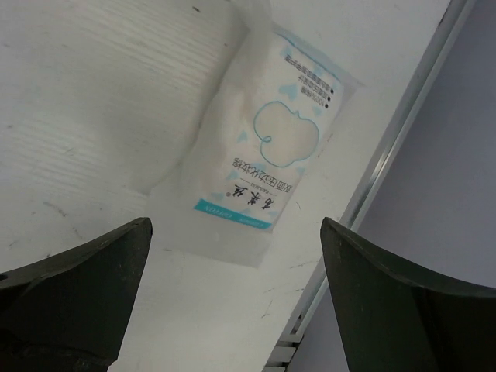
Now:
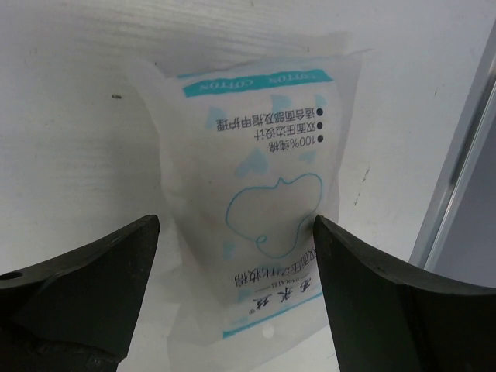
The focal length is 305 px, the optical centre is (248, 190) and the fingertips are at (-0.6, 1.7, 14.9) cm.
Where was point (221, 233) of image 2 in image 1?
[246, 121]
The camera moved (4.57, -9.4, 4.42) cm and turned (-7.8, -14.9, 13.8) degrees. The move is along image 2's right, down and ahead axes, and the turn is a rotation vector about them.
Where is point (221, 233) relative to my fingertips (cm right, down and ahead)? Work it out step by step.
In image 1: (246, 121)
Lens distortion: small
Without the rotation = (246, 121) rotated by (7.8, 14.9, -13.8) degrees = (305, 66)
Disparity in y = 66 - 233 = -167 px
Pixels from centre = 66 - 190 = -124 px
Depth = (focal length × move down - pixels from centre × move ahead) / disparity = (305 × (-9.4) - (-124) × 4.42) / (-167) = (-2867 - (-548.08)) / (-167) = -2318.92 / (-167) = 13.9 cm
Right of the camera = (x - centre x) × depth / focal length = (221 - 248) × 13.9 / 305 = -1.2 cm
Down from the camera = (y - centre y) × depth / focal length = (233 - 190) × 13.9 / 305 = 2.0 cm
From the fingertips = (right, down, depth) - fingertips = (-1.2, 2.0, 13.9) - (-0.6, 1.7, 14.9) = (-0.6, 0.3, -1.0) cm
Between the fingers? yes
